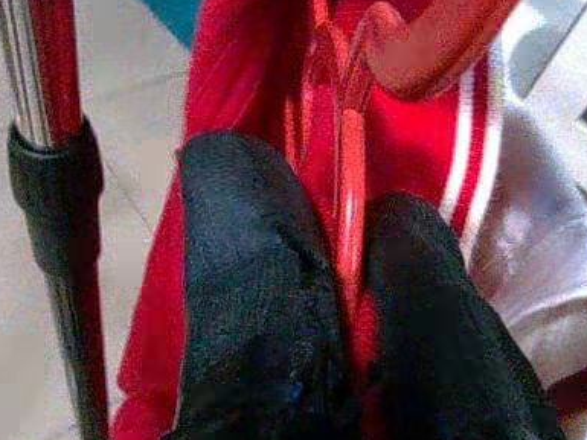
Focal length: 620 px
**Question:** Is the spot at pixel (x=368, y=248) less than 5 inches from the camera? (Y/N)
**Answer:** Y

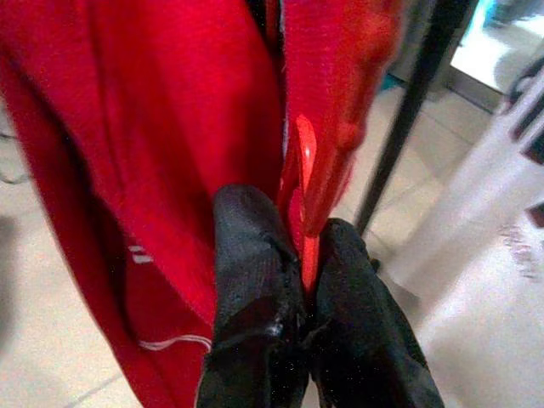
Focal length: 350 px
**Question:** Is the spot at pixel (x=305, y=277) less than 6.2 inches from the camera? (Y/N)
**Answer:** Y

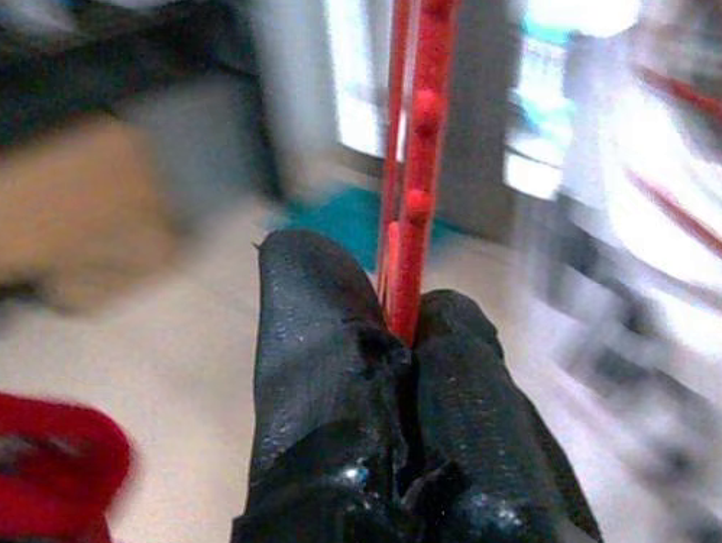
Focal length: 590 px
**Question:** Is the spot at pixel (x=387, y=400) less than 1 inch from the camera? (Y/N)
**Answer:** N

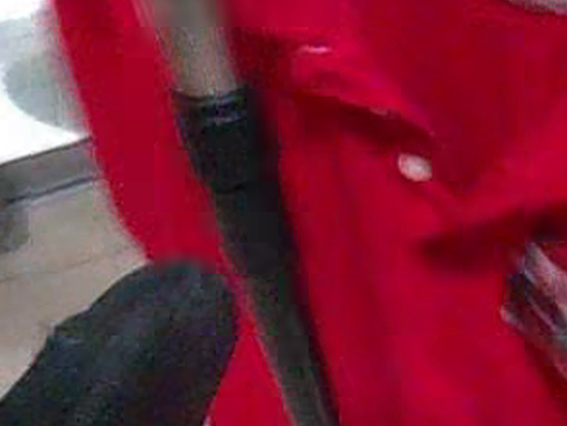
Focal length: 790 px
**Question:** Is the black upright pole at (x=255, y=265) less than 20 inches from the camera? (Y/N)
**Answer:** Y

